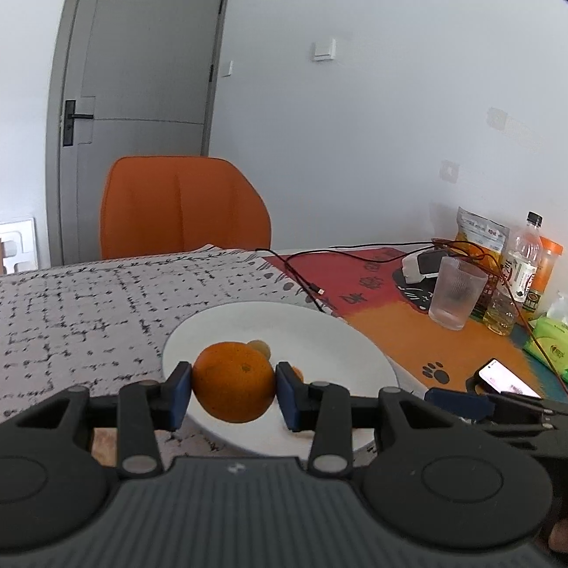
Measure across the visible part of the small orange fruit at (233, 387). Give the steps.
Physical span ~ 3.5 cm
Edges: (233, 342), (233, 422)
Span in pixels = 422 - 342 = 80 px
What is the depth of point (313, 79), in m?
0.978
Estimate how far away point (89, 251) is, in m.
1.613
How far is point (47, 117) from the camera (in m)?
1.192
